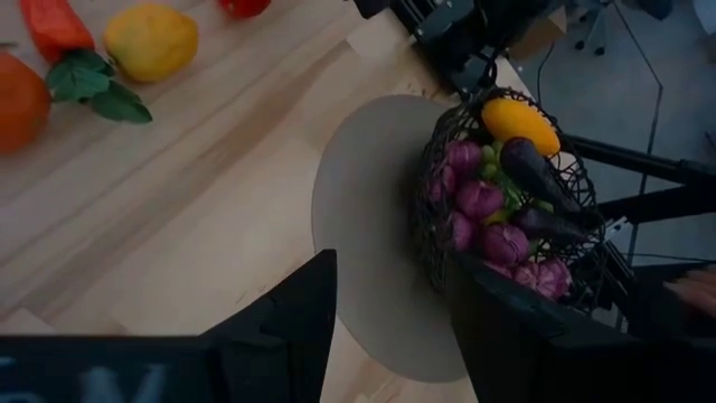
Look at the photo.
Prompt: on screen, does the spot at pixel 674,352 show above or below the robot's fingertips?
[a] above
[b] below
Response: [b]

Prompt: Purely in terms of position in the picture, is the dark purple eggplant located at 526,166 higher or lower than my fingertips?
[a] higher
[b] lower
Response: [a]

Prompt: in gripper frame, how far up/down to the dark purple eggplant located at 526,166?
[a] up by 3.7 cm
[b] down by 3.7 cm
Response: [b]

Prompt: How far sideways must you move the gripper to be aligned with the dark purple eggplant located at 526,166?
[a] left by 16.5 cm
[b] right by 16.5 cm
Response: [b]

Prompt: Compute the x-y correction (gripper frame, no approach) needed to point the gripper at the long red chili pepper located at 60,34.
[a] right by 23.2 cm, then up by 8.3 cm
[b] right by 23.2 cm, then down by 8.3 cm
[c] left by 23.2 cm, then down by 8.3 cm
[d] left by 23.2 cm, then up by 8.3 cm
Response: [d]

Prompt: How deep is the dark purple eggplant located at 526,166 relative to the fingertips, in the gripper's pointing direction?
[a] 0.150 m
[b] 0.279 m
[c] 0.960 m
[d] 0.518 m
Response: [b]

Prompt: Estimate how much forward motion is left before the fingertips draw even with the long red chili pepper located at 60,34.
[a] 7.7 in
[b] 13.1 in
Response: [a]

